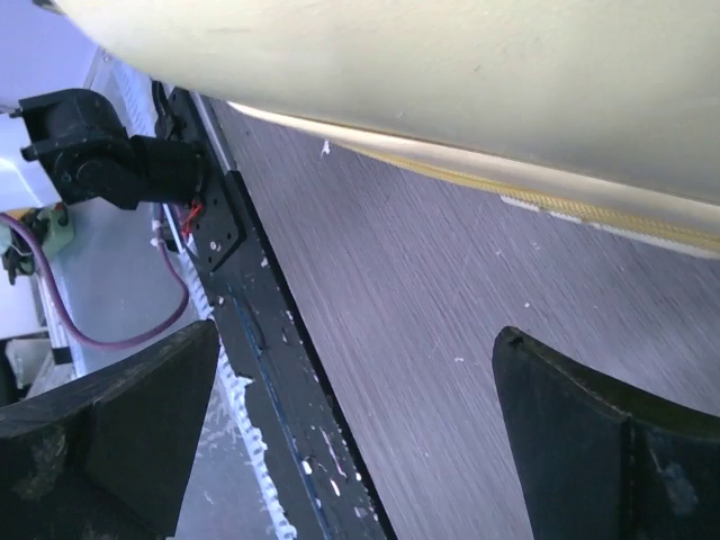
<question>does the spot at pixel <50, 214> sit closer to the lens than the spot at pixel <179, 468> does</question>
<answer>Nope.</answer>
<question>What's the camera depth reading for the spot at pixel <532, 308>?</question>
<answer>10.7 inches.</answer>
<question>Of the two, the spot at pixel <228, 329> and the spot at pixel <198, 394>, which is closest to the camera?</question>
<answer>The spot at pixel <198, 394>.</answer>
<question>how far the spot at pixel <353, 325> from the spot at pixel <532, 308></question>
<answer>5.5 inches.</answer>
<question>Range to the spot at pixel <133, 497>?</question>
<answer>3.7 inches.</answer>
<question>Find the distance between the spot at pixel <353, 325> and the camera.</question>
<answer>14.4 inches.</answer>
